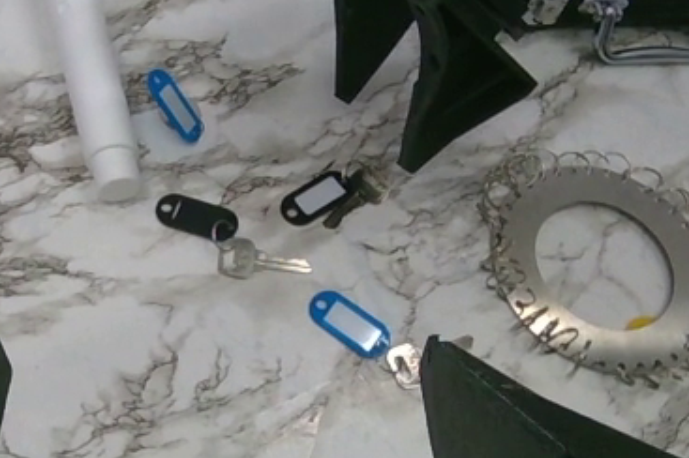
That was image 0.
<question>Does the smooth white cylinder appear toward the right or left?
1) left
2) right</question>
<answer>1</answer>
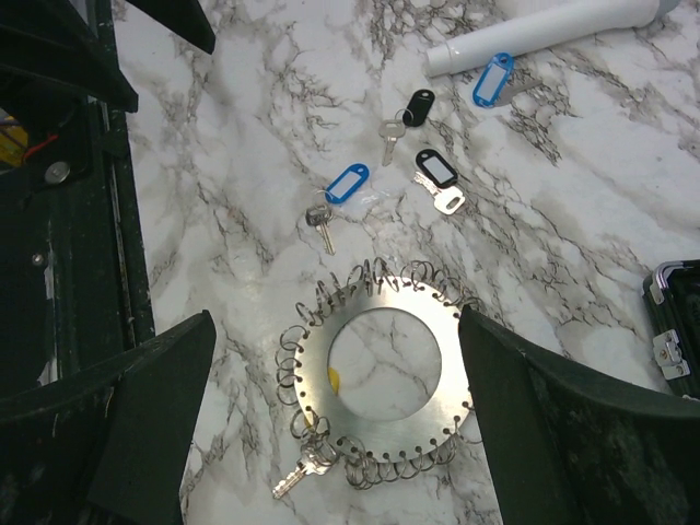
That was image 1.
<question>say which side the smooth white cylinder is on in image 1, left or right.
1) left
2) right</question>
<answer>2</answer>
